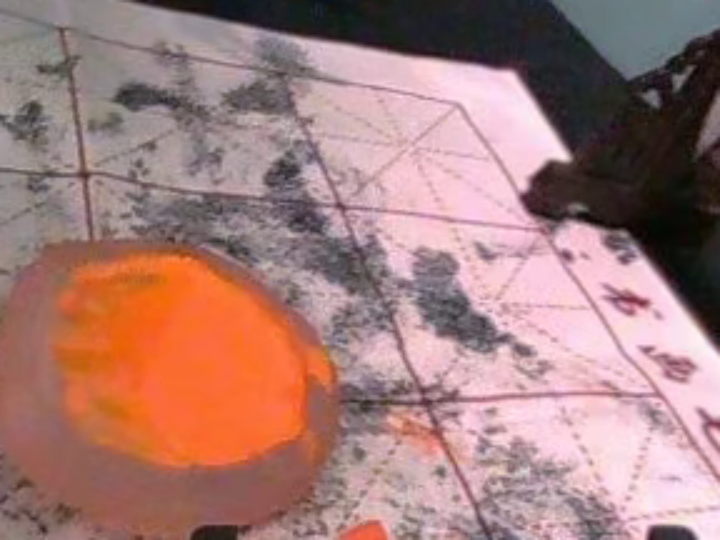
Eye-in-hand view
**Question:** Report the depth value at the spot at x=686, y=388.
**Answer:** About 14.6 inches.

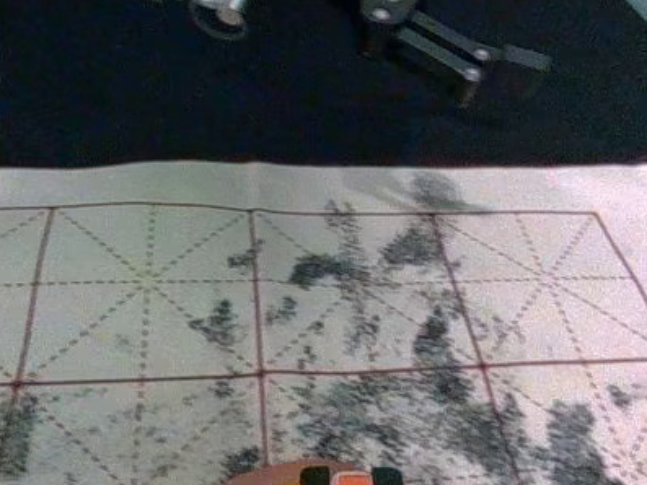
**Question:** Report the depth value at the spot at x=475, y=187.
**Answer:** About 14.6 inches.

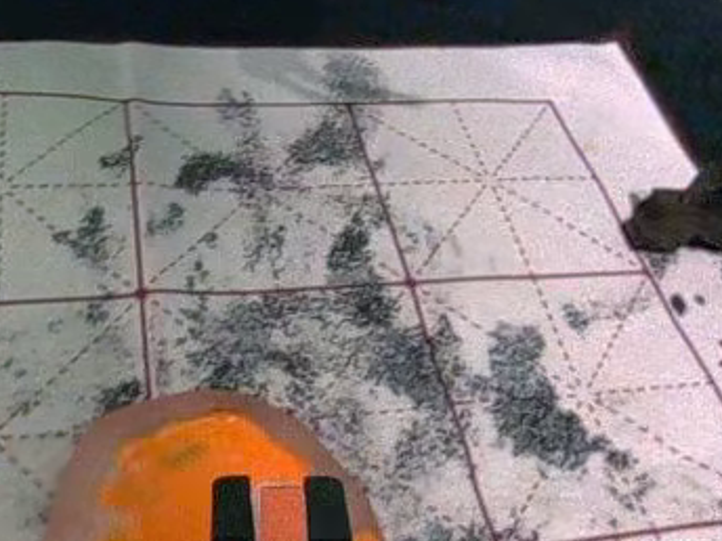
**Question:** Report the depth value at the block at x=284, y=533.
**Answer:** About 5.9 inches.

